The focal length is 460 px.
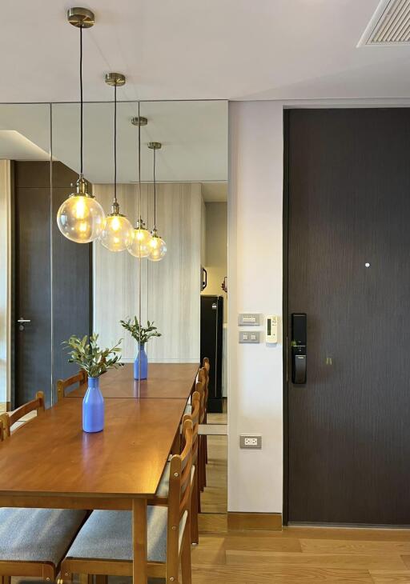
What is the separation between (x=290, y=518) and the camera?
2783 mm

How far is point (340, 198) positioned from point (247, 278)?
2.46ft

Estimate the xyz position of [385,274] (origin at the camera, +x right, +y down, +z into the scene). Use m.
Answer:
(1.09, -0.10, 2.77)

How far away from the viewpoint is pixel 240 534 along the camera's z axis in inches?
106

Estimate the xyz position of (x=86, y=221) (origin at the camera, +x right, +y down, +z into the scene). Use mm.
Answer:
(-514, -306, 1979)

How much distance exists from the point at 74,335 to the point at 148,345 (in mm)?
473

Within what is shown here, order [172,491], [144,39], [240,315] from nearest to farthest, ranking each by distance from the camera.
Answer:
[172,491] → [144,39] → [240,315]

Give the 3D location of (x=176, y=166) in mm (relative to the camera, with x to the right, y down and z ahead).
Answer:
(-179, -789, 2883)

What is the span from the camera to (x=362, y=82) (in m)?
2.49

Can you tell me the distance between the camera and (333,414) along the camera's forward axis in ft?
9.11

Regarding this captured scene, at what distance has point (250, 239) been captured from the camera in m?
2.76

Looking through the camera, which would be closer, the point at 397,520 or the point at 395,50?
the point at 395,50

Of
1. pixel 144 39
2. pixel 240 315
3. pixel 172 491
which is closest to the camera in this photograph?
pixel 172 491

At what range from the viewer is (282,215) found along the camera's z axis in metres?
2.75

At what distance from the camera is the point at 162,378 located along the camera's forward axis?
9.34ft

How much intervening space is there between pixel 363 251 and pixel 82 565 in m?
2.18

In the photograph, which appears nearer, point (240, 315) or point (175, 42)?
point (175, 42)

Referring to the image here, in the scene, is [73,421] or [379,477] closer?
[73,421]

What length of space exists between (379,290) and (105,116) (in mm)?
1989

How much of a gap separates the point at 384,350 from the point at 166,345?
1334mm

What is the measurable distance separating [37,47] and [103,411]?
1.67m

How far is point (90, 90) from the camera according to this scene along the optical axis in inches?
102

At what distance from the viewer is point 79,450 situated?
5.72 ft
